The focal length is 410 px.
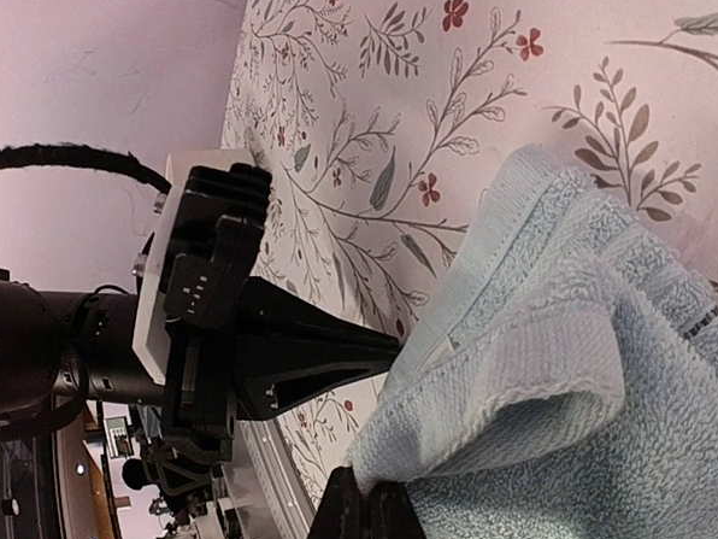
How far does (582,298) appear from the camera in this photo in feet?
0.27

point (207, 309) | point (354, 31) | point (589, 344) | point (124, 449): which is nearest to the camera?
point (589, 344)

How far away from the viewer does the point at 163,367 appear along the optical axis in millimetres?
149

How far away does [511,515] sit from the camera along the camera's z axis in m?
0.09

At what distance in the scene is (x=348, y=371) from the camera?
0.20m

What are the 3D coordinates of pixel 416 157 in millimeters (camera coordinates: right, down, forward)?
(26, -51, 180)

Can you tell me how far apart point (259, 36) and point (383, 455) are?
0.42 m

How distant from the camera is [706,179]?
77 mm

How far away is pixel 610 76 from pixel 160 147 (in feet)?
1.97

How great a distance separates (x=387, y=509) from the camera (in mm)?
72

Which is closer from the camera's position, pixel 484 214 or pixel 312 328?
pixel 484 214

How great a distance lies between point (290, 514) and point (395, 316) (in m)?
0.32

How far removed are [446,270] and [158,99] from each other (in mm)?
524

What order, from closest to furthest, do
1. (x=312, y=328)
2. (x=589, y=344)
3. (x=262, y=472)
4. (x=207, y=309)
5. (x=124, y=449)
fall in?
(x=589, y=344), (x=207, y=309), (x=312, y=328), (x=262, y=472), (x=124, y=449)

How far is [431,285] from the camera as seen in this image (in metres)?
0.18

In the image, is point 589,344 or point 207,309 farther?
point 207,309

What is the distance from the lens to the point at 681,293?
0.08 meters

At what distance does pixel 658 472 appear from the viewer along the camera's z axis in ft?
0.22

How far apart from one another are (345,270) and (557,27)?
175 mm

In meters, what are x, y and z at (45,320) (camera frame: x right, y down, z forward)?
(-0.132, 0.021, 0.137)

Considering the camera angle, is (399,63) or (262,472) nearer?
(399,63)

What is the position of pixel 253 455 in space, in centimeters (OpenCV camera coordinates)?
(-14.3, 25.1, 50.6)

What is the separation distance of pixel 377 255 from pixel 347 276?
0.117ft
